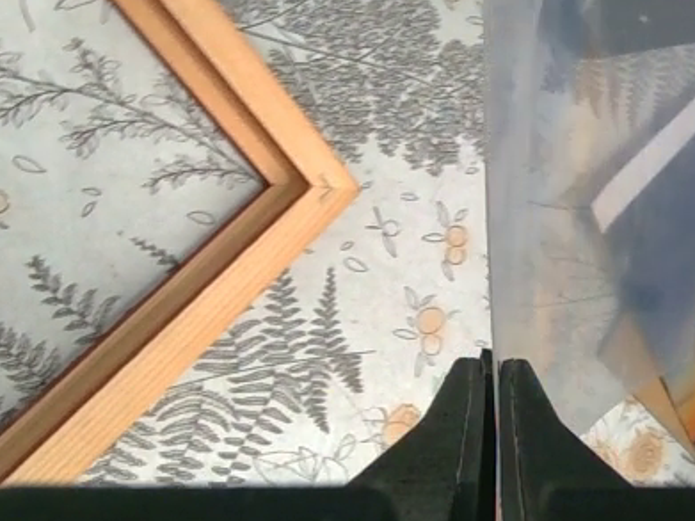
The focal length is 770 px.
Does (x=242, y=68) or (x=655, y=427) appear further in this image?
(x=655, y=427)

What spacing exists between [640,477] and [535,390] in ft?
0.983

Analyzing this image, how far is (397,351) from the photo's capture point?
30.5cm

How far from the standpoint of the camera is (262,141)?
10.55 inches

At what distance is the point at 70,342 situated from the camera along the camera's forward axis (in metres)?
0.252

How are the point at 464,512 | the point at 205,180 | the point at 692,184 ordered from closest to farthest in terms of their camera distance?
the point at 464,512, the point at 205,180, the point at 692,184

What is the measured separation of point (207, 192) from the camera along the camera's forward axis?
26.9 centimetres

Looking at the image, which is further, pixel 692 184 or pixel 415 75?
pixel 692 184

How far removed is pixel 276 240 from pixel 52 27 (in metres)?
0.089

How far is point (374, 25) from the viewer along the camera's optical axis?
296 millimetres

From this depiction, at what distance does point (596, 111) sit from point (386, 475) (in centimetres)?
25.4

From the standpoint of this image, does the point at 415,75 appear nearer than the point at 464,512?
No

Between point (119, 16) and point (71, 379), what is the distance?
0.366ft

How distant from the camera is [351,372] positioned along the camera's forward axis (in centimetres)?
29.6

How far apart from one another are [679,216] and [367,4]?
0.594 feet

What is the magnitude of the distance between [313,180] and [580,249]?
0.394 ft

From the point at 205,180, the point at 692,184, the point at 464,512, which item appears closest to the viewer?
the point at 464,512

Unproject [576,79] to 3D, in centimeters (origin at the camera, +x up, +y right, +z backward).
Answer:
(7.3, 9.2, -29.6)

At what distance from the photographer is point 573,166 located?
30.1 cm

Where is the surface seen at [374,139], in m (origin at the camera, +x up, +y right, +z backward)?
(0.046, 0.011, -0.297)

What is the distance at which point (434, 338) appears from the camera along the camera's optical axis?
313mm

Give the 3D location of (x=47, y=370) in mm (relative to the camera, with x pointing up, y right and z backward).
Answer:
(-33, -87, -250)

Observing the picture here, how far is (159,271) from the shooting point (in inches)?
10.36
